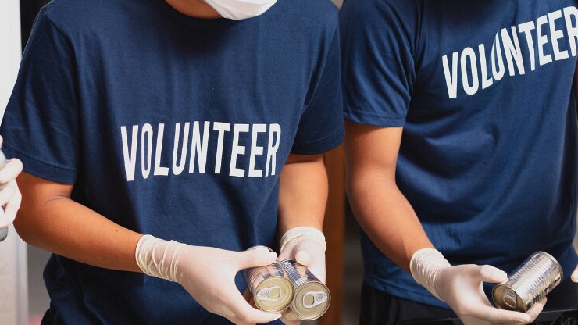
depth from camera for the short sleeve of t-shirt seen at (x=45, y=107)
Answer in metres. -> 1.844 metres
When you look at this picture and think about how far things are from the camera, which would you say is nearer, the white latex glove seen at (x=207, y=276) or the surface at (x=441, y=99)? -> The white latex glove seen at (x=207, y=276)
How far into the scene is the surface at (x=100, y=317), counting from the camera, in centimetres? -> 192.1 centimetres
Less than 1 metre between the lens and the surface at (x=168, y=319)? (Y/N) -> N
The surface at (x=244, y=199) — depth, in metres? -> 1.910 metres
